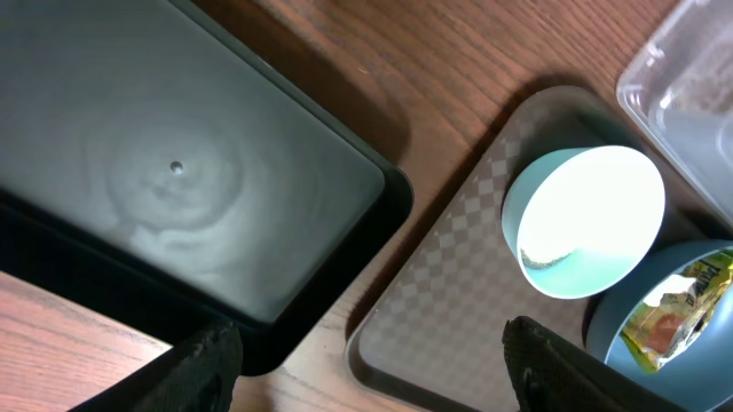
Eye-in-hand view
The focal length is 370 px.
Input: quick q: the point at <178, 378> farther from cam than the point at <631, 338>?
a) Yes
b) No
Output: b
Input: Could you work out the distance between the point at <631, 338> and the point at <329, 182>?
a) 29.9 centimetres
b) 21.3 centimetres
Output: a
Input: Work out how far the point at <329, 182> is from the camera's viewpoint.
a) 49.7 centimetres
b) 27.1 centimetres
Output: b
